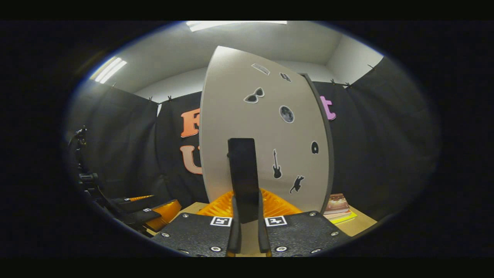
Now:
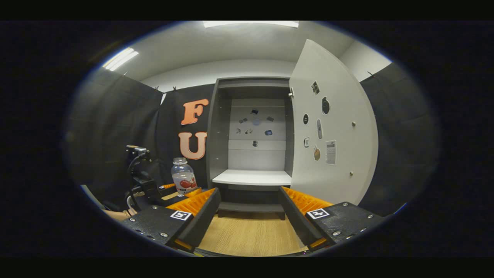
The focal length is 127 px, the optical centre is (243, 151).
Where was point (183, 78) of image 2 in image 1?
[179, 86]
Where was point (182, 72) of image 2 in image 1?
[177, 81]
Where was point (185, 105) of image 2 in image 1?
[183, 115]
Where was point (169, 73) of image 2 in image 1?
[163, 84]
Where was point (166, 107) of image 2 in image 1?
[163, 118]
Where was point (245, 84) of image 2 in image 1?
hidden
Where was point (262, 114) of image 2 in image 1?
hidden
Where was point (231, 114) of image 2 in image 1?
hidden
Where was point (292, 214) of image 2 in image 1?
on the gripper
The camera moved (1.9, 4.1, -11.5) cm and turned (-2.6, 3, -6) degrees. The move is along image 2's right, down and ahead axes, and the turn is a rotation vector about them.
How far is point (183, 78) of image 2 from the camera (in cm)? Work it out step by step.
Same point in image 1: (179, 86)
Lens distortion: too large to triangulate
Depth by eye ≈ 137.2 cm
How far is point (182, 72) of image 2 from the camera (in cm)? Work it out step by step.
Same point in image 1: (177, 81)
Lens distortion: too large to triangulate
Depth by eye ≈ 138.5 cm
